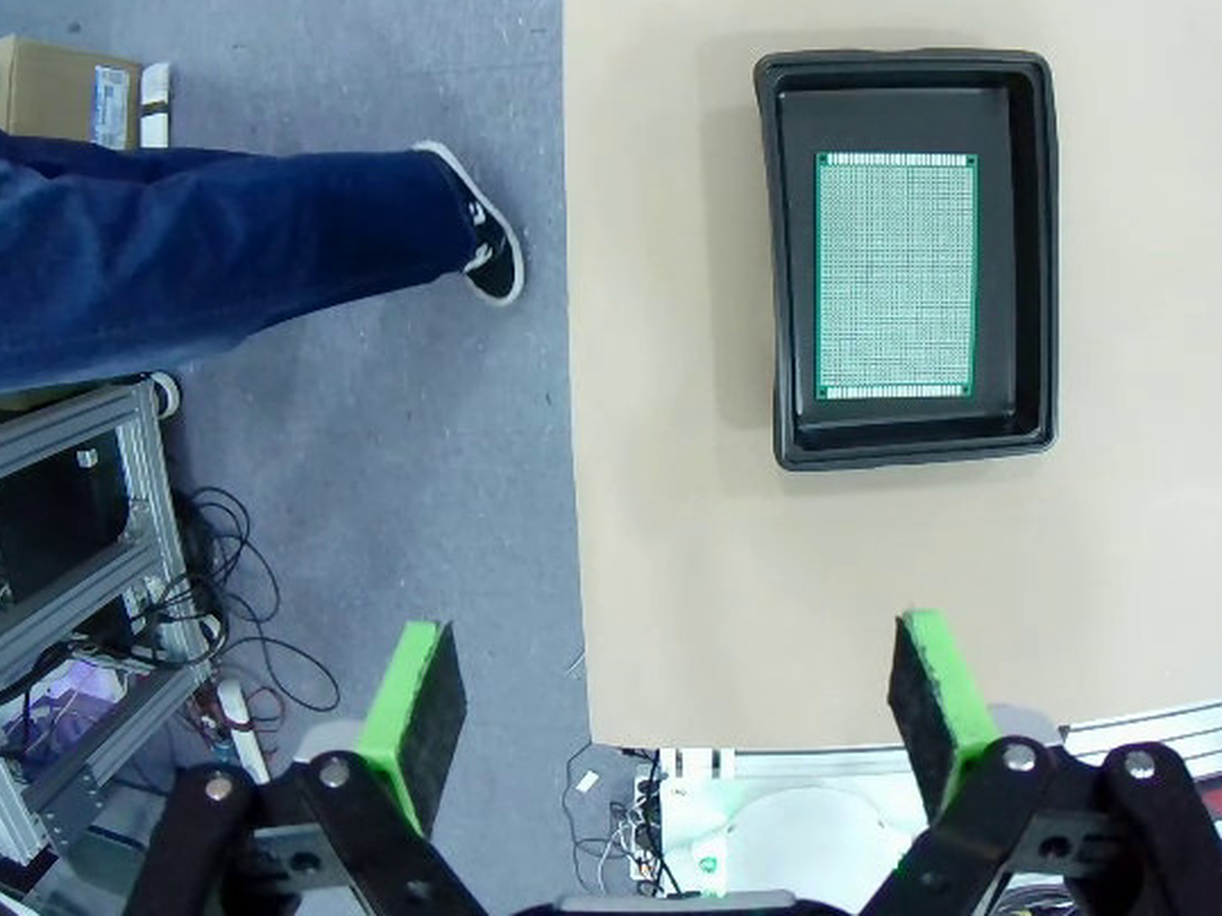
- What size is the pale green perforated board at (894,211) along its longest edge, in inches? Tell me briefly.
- Somewhere around 4.7 in.
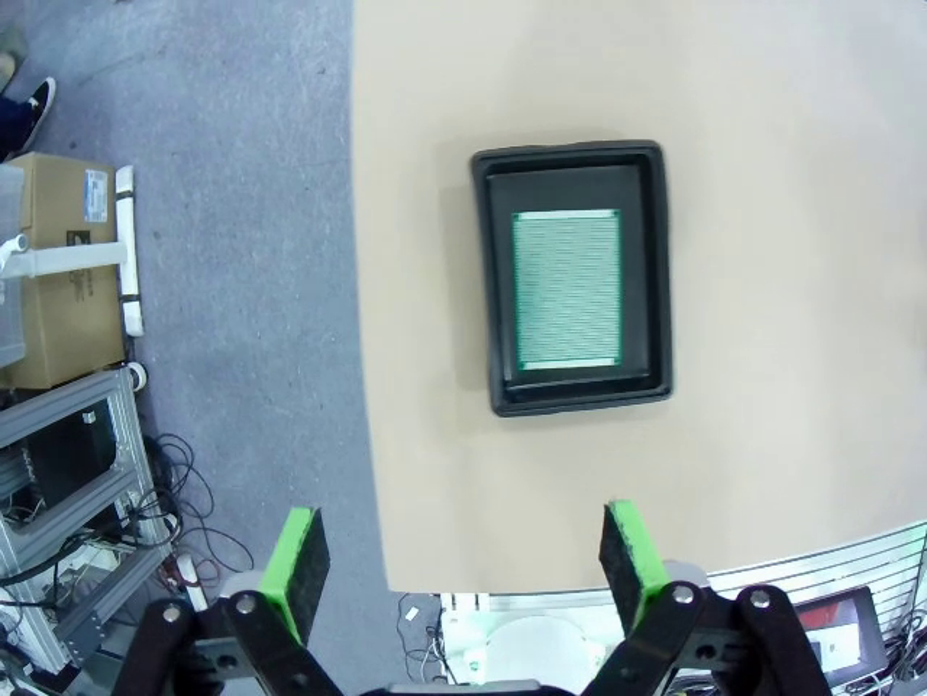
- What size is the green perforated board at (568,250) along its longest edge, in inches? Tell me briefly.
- Somewhere around 4.7 in.
